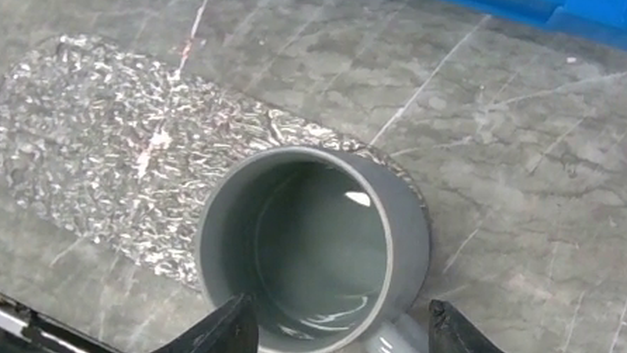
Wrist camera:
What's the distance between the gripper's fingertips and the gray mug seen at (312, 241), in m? Something like 0.193 m.
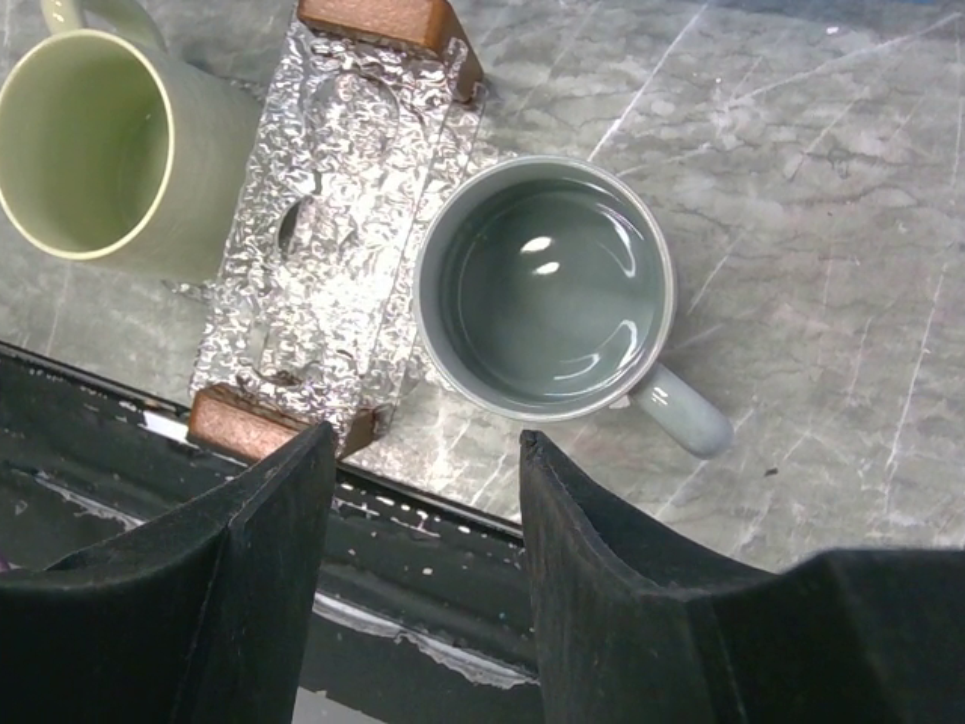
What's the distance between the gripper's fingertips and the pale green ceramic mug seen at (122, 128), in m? Something like 0.274 m.
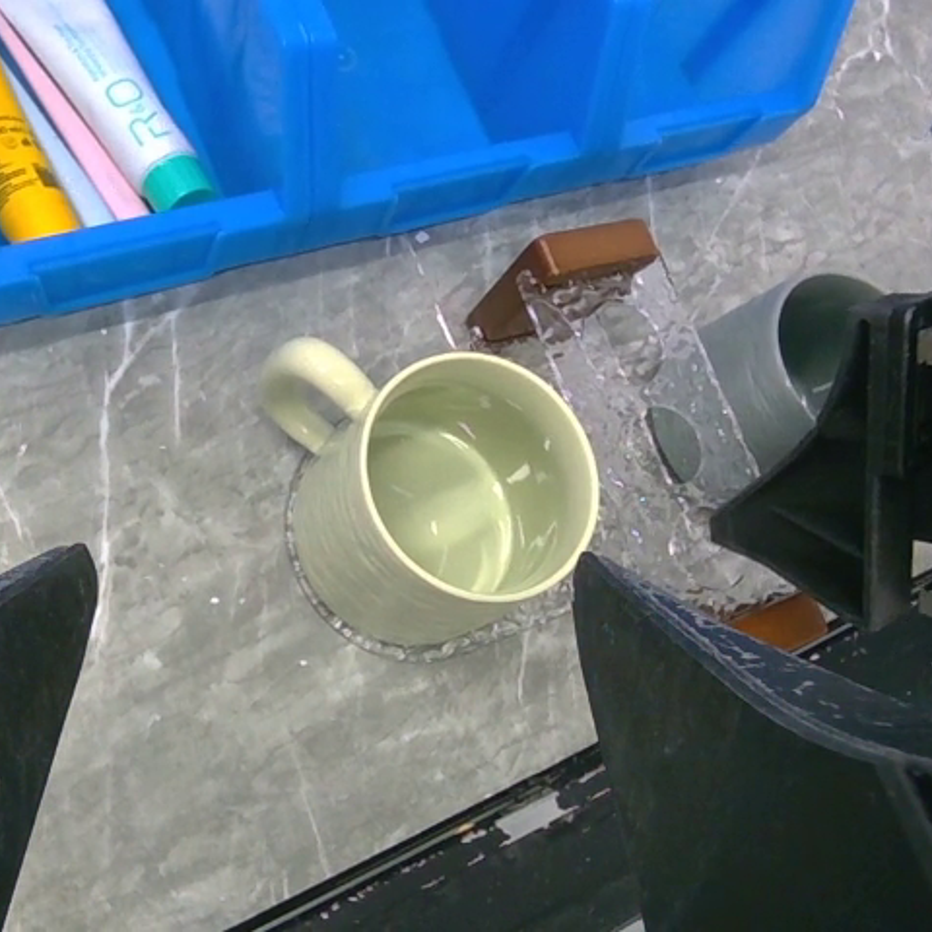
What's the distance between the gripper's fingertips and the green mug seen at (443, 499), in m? Something like 0.234 m.
